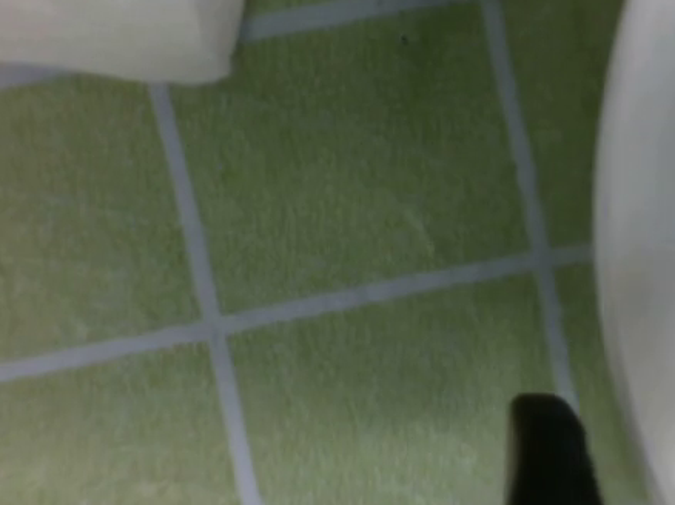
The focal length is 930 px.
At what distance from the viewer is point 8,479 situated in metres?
0.139

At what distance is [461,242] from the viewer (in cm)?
13.7

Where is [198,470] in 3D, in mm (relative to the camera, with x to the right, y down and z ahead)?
(-20, 32, 138)

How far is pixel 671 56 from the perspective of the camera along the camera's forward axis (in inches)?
5.12

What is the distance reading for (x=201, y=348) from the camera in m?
0.137

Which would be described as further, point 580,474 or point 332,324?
point 332,324

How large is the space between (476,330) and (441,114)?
0.106 feet

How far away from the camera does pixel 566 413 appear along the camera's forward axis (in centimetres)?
10.5

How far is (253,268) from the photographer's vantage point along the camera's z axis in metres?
0.137

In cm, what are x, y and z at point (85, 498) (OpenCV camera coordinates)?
(-3.7, 3.6, 14.0)

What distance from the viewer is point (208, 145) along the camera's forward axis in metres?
0.136

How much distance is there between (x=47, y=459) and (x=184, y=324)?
0.028 m

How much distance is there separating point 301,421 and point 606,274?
0.049 metres

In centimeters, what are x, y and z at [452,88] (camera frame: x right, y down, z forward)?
(1.7, -2.4, 13.6)

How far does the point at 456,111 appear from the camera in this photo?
0.137 m

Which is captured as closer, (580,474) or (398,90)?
(580,474)

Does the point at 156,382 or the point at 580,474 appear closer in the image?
the point at 580,474

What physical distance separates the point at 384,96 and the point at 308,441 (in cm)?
5.2

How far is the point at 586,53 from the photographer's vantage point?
0.136m

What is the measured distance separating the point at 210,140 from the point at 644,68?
0.206 ft
